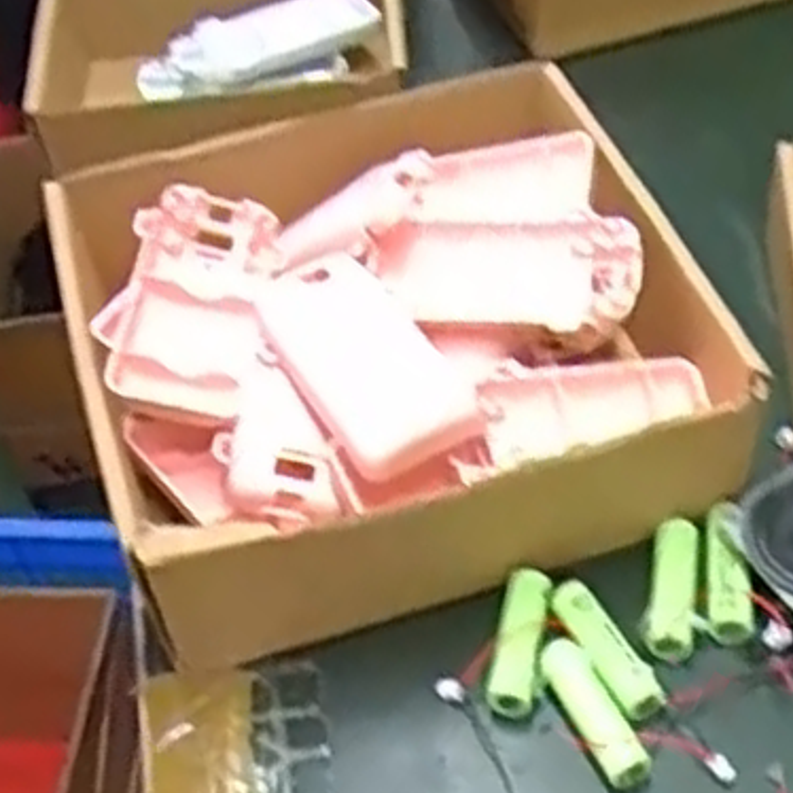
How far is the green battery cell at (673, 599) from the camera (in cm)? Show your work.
Endpoints: (674, 517), (665, 662)
Actual size ≈ 4.9 cm
Size in the image = √((674 - 665)² + (662 - 517)²) = 145 px
Focal length ≈ 1390 px
Depth = focal length · actual size / size in the image = 1390 · 4.9 / 145 = 47.0 cm
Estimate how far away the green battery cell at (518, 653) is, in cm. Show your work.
Endpoints: (528, 568), (508, 720)
Actual size ≈ 5.1 cm
Size in the image = √((528 - 508)² + (720 - 568)²) = 153 px
Depth = focal length · actual size / size in the image = 1390 · 5.1 / 153 = 46.3 cm
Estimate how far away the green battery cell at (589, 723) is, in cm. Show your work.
Endpoints: (549, 640), (639, 784)
Actual size ≈ 5.4 cm
Size in the image = √((639 - 549)² + (784 - 640)²) = 170 px
Depth = focal length · actual size / size in the image = 1390 · 5.4 / 170 = 44.2 cm
